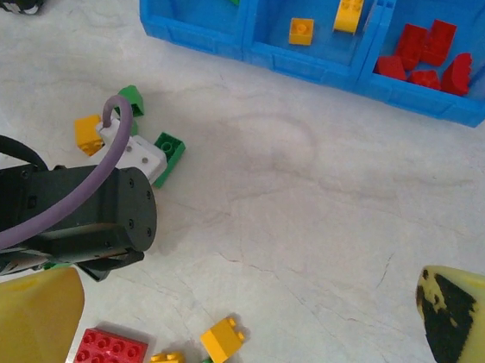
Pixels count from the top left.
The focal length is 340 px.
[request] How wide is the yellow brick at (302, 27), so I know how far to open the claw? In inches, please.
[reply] Just about 1.3 in.
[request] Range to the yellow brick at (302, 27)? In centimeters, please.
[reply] Looks like 48.3 cm.
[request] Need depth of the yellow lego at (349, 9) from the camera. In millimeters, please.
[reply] The depth is 476 mm.
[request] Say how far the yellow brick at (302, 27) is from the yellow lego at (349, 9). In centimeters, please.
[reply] 7.0 cm
